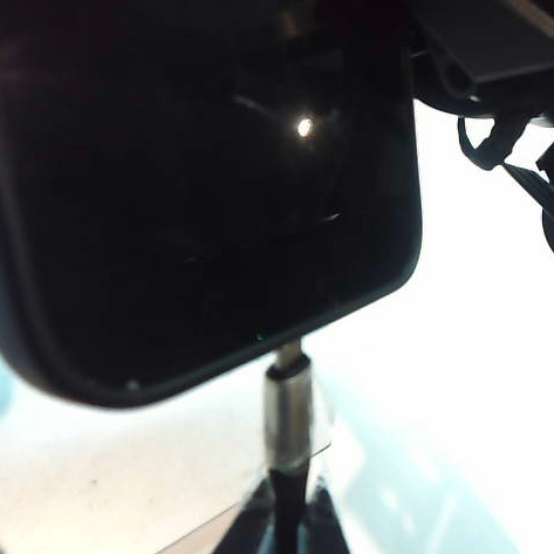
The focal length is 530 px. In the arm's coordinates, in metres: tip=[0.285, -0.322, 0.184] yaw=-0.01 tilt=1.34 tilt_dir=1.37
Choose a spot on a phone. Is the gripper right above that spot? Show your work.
Phone: pixel (171, 176)
Going straight down, the gripper lands: below the image
Offset right in the image ≈ -0.045 m
Offset up in the image ≈ 0.017 m
Image right, in the arm's axes = (cos(yaw), sin(yaw)) = (cos(-0.01), sin(-0.01)) = (1.000, -0.010)
Image up, in the arm's axes = (-sin(yaw), cos(yaw)) = (0.010, 1.000)
Move = offset right · image right + offset up · image up = -0.045 · (1.000, -0.010) + 0.017 · (0.010, 1.000) = (-0.045, 0.017) m
Goal = tip + move = (0.285, -0.322) + (-0.045, 0.017) = (0.240, -0.305) m
Length of the move = √((-0.045)² + 0.017²) = 0.048 m
Lined up (within 0.02 m)? 0.048 ≥ 0.02, so no
